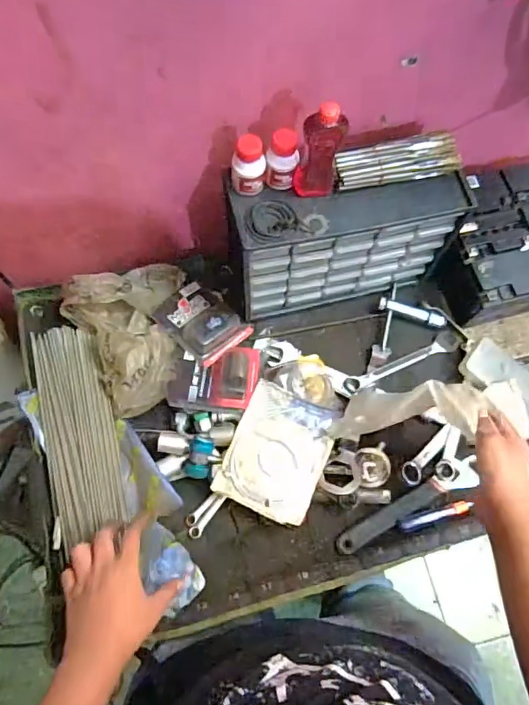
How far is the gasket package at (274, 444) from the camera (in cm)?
66.8
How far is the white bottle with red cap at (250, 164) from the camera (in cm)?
58.0
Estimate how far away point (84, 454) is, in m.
0.667
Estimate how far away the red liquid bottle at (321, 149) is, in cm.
55.6
